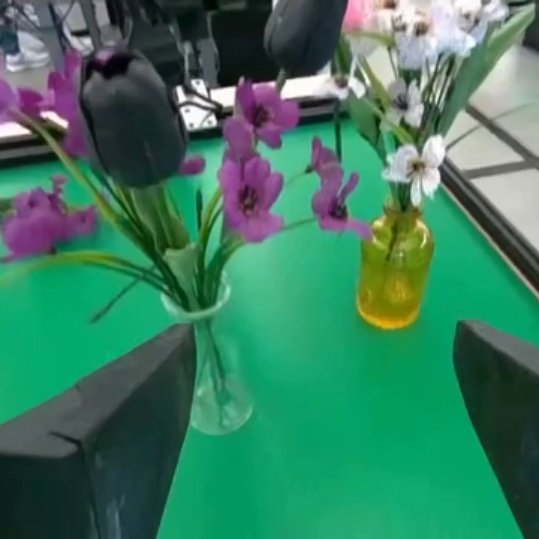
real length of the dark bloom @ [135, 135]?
Looks like 4.4 cm.

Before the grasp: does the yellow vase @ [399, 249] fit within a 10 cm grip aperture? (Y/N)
Y

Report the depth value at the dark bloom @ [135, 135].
Maybe 15.2 cm.

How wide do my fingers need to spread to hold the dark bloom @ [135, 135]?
2.9 cm

